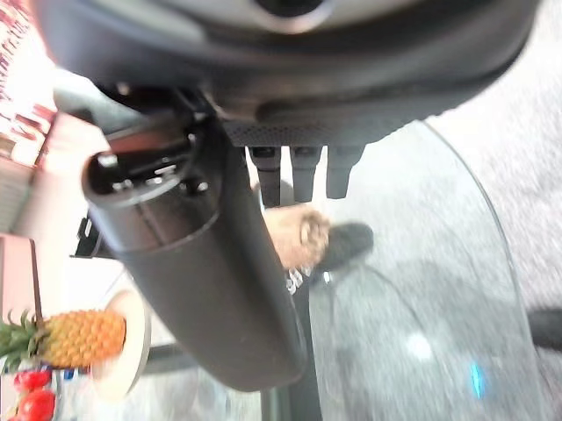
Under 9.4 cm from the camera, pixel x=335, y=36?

yes

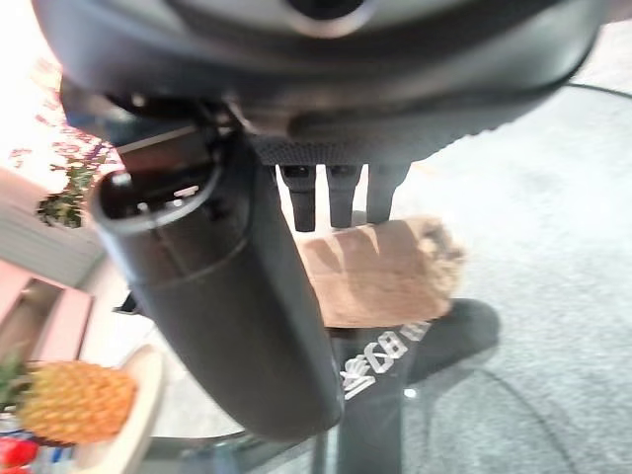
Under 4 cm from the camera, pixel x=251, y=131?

no

